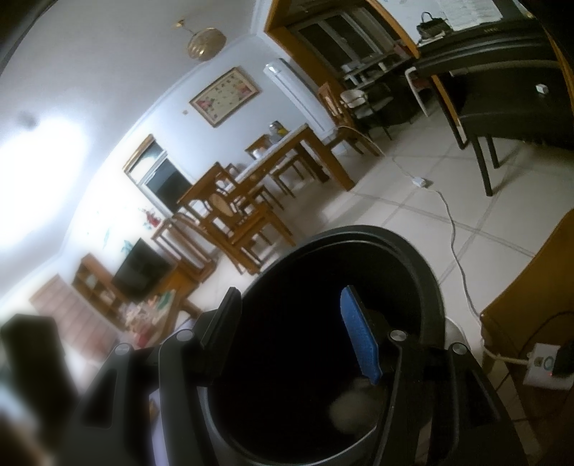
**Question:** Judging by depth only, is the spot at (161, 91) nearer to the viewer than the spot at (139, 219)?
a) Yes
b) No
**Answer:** a

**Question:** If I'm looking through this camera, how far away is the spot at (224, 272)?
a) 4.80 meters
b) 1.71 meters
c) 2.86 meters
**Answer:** c

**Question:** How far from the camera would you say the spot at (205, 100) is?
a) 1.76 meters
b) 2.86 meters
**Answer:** b

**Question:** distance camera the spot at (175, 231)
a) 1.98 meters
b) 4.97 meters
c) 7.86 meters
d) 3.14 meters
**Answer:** d

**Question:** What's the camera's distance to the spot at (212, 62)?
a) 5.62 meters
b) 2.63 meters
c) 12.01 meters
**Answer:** b

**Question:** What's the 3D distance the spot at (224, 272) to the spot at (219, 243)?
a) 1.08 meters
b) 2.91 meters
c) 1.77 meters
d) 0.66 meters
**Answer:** a

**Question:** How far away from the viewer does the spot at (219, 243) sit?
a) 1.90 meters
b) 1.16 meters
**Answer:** a

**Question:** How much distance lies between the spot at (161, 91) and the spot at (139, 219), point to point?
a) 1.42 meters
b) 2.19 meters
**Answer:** b

